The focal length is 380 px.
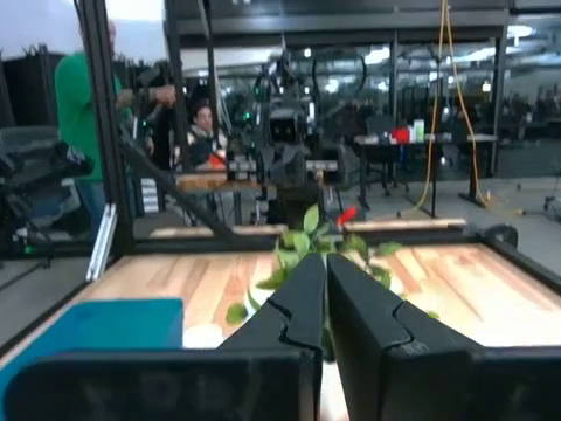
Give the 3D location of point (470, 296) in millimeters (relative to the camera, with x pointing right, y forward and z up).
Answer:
(276, 541, -125)

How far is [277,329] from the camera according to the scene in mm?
64

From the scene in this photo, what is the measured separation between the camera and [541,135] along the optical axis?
13.917 feet

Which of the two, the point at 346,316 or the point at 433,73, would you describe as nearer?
the point at 346,316

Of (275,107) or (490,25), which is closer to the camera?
(275,107)

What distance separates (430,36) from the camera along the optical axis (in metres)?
4.128

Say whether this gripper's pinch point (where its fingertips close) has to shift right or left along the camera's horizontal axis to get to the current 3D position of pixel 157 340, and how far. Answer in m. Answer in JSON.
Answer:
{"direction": "left", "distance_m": 0.156}

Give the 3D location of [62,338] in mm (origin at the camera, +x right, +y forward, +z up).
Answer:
(-226, 403, -133)

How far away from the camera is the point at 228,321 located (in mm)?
338

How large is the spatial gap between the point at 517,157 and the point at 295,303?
5.324m

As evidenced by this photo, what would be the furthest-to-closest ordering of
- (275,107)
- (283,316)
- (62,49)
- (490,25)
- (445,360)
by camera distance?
(490,25)
(62,49)
(275,107)
(283,316)
(445,360)

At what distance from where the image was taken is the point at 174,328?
40.2cm

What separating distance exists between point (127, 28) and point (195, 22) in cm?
68.2

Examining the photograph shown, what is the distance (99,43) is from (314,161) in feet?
1.423

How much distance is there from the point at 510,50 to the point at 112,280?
4.851 m

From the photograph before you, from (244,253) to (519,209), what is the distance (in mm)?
4153

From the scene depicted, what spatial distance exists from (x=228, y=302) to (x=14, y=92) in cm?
387.7

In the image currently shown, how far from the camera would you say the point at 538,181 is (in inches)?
185.83

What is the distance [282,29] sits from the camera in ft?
13.394

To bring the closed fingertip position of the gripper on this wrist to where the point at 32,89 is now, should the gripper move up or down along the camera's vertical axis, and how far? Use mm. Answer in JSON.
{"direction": "up", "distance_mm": 1062}

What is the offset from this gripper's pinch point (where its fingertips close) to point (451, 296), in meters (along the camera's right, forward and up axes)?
(0.234, 0.435, -0.106)

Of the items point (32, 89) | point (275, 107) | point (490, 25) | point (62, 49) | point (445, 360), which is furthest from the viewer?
point (490, 25)

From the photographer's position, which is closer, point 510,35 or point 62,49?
point 62,49

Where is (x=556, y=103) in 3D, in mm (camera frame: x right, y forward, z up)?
(3132, 4156, 1211)

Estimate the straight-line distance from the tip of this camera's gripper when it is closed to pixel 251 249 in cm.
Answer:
68.0

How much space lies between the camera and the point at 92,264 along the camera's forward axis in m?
0.691

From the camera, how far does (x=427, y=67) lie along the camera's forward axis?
13.781 ft
